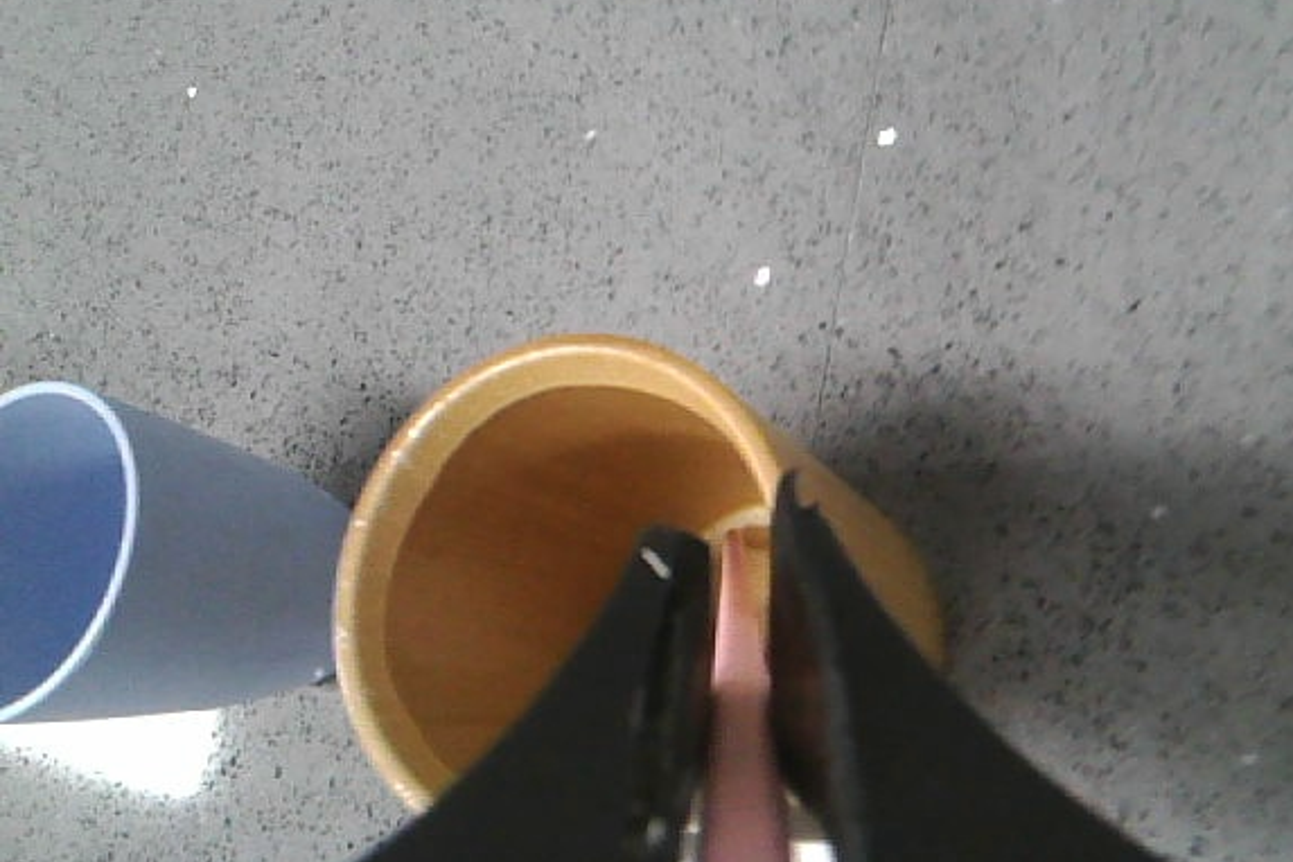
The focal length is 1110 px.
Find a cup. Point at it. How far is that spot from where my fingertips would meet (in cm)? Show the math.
Where the fingertips would meet: pixel (743, 608), depth ≈ 11.7 cm
Cup: pixel (168, 560), depth ≈ 24.9 cm
Ahead = object depth - fingertip depth = 24.9 - 11.7 = 13.2 cm
Right of the fingertips ≈ -12.4 cm
Down from the fingertips ≈ 2.5 cm
Distance = sqrt(ahead^2 + right^2 + down^2) = sqrt(13.2^2 + (-12.4)^2 + 2.5^2) = 18.3 cm
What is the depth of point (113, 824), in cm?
34.8
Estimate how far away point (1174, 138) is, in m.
0.298
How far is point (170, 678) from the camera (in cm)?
26.2
